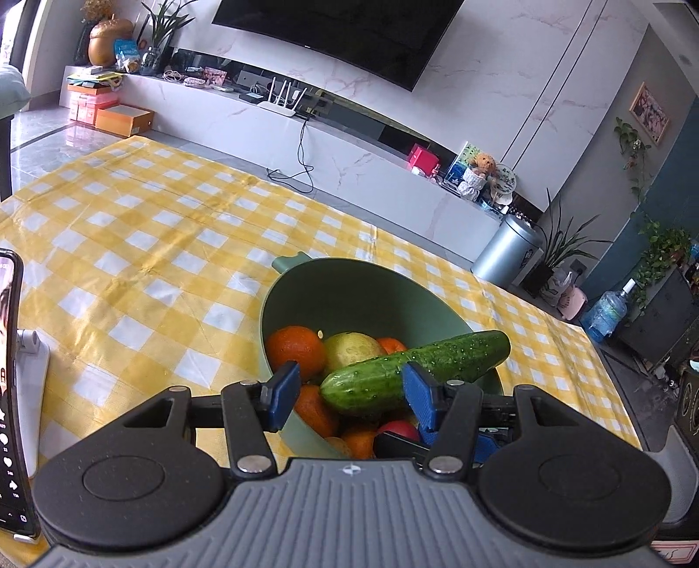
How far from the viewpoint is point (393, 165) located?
161.4 centimetres

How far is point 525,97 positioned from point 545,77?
0.698ft

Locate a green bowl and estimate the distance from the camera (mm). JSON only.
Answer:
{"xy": [349, 288], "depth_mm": 297}

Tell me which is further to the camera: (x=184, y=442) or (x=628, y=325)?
(x=628, y=325)

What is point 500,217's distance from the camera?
5.906 feet

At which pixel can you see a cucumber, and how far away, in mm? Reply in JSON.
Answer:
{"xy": [378, 382], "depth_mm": 195}

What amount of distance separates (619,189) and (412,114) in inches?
66.66

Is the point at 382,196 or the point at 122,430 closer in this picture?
the point at 122,430

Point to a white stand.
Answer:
(31,400)

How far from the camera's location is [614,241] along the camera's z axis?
6.522 feet

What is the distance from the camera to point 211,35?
1.364 m

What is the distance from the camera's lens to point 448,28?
4.299 feet

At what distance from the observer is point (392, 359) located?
206mm

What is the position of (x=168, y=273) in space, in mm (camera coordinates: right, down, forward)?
(-179, -19, 286)

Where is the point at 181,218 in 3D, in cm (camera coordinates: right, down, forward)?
(-20.8, -9.1, 35.7)

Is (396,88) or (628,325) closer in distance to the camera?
(396,88)

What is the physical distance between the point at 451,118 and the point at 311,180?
2.945 ft

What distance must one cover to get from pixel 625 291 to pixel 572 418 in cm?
283.3

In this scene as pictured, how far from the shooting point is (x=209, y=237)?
355 mm

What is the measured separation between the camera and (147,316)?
238mm
